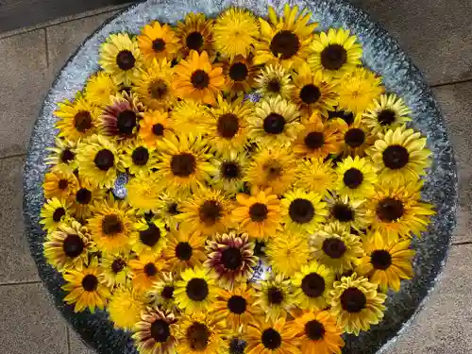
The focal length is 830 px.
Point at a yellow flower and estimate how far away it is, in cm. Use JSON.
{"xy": [284, 38], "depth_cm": 159.4}
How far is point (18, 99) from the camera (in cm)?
233.8
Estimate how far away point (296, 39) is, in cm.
159.7
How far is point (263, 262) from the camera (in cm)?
162.5
